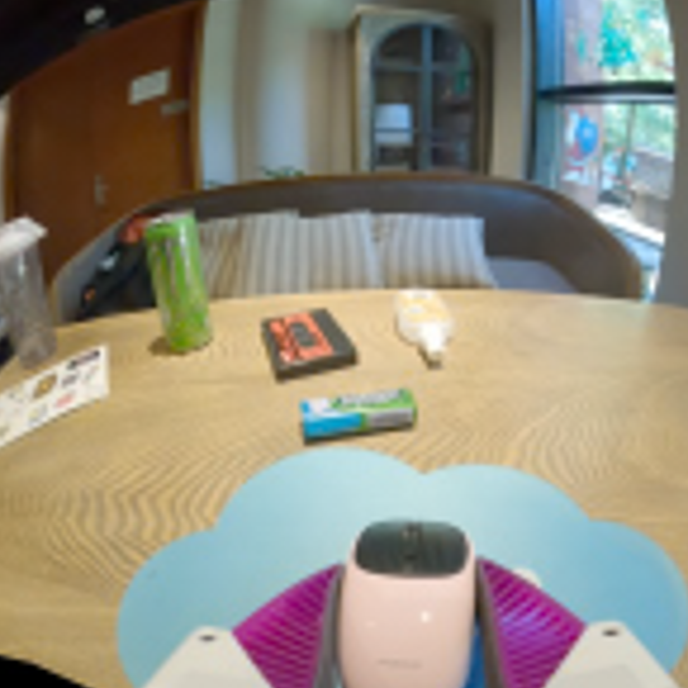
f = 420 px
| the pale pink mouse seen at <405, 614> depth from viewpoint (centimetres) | 10.4 |
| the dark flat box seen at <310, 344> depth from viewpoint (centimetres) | 40.8 |
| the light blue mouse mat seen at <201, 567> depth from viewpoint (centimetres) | 20.1 |
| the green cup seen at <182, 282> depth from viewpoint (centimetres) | 41.5 |
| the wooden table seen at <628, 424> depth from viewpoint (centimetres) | 28.0 |
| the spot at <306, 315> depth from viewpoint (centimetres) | 47.1 |
